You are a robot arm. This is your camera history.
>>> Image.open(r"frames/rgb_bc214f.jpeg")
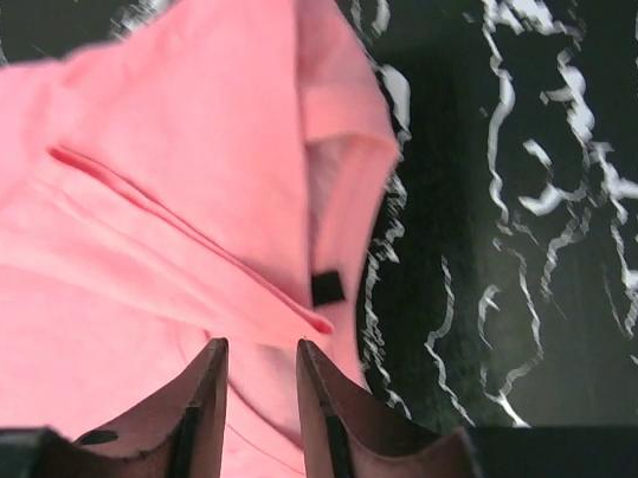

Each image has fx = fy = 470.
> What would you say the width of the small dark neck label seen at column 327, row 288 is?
1.4 cm
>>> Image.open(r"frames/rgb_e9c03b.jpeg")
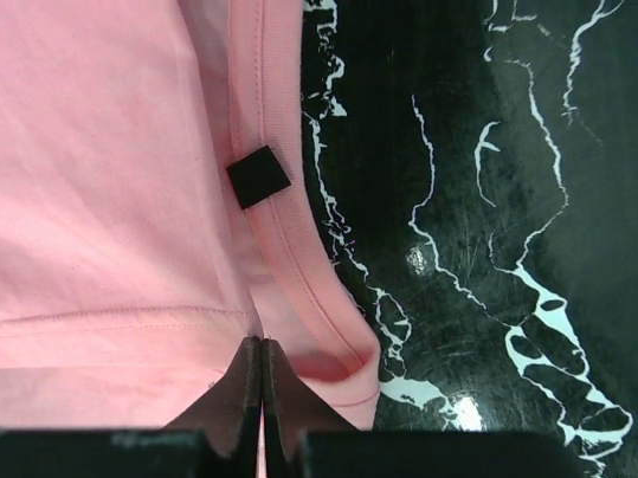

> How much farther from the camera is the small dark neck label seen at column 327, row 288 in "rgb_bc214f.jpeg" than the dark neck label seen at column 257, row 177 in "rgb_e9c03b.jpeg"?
5.5 cm
